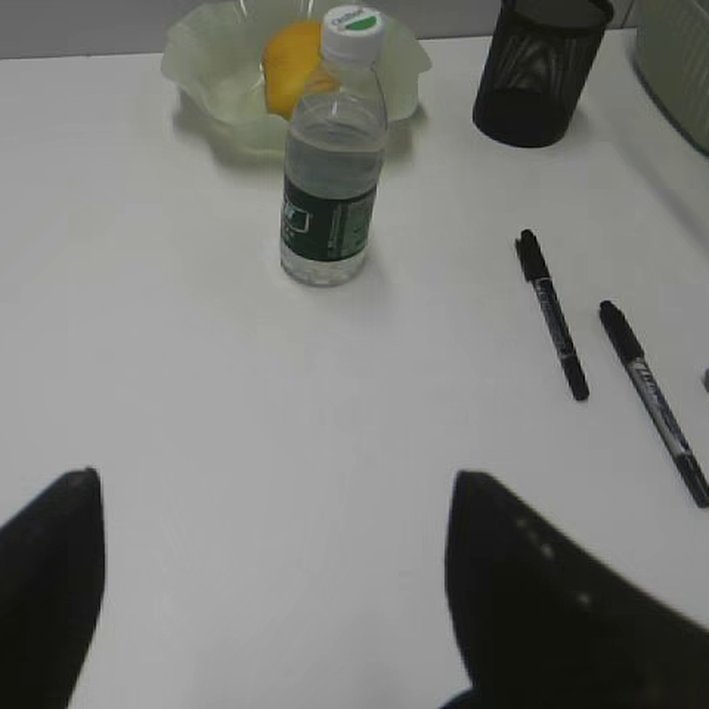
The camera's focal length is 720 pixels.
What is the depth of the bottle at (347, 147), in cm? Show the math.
True span ≈ 5.6 cm
Edge pixels: (287, 137), (383, 153)
Span in the image = sqrt((383 - 287)^2 + (153 - 137)^2) = 97 px
Depth = focal length * true span / span in the image = 720 * 5.6 / 97 = 41.6 cm
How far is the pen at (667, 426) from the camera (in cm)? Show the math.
True span ≈ 14.2 cm
Edge pixels: (604, 301), (707, 506)
Span in the image = sqrt((707 - 604)^2 + (506 - 301)^2) = 229 px
Depth = focal length * true span / span in the image = 720 * 14.2 / 229 = 44.6 cm
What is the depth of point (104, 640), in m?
0.338
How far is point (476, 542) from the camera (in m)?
0.104
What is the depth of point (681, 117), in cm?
61.5
